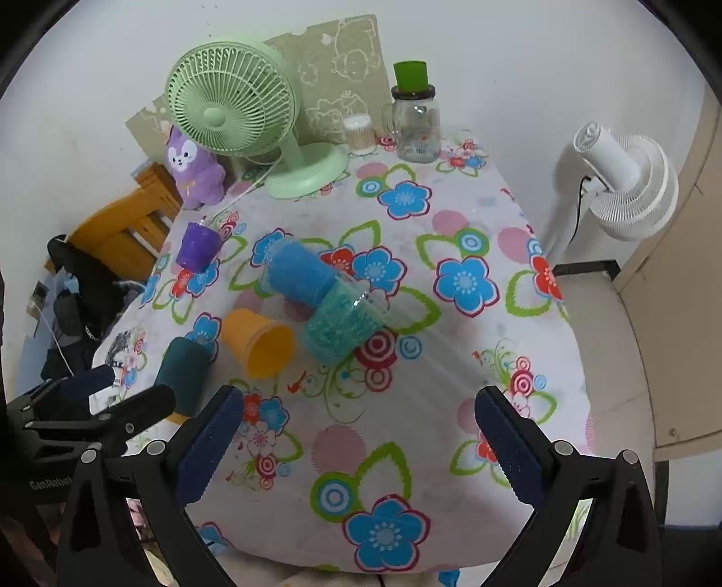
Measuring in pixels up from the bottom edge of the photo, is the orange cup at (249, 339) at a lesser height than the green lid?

yes

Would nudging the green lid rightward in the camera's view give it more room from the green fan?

yes

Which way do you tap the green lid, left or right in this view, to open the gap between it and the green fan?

right

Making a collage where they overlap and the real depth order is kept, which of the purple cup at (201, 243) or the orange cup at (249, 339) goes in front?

the orange cup

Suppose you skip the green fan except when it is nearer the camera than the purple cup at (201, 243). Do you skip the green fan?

no

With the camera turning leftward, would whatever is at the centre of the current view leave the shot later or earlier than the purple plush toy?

earlier

